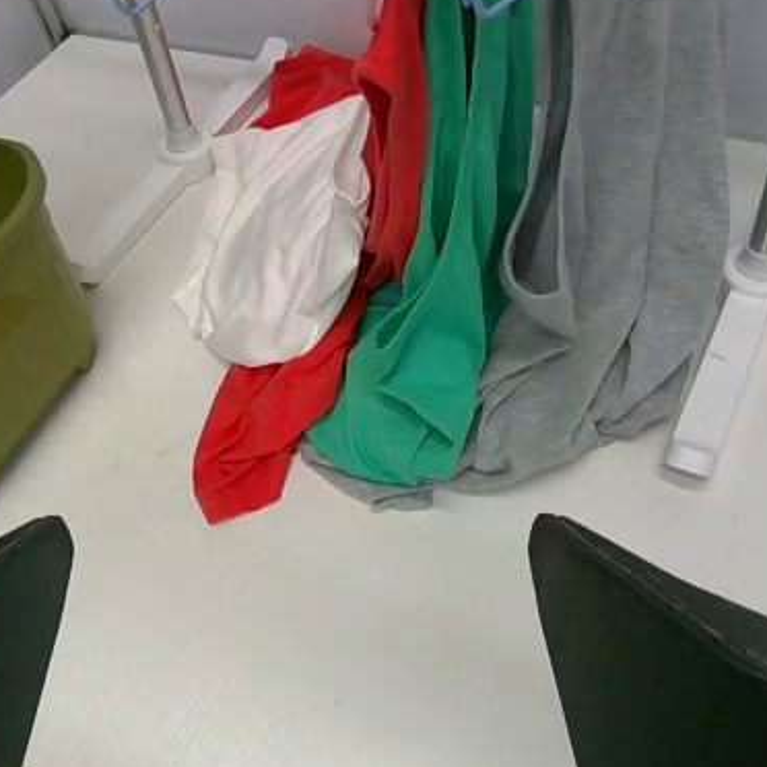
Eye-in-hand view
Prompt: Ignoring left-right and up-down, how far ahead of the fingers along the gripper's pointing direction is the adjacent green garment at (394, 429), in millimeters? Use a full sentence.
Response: For the fingertips to be even with the adjacent green garment at (394, 429), the arm must advance 255 mm.

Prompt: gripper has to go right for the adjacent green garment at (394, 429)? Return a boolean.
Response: true

